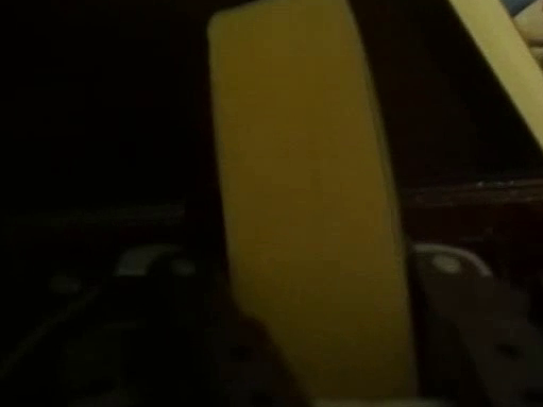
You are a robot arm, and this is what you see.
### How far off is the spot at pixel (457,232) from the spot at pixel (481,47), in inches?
3.4 inches

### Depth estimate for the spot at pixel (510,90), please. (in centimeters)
26.1 centimeters

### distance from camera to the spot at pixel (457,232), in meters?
0.316 meters

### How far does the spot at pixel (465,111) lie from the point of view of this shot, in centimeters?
28.7 centimeters

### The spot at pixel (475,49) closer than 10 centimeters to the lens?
no

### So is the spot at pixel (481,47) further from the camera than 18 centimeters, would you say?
yes

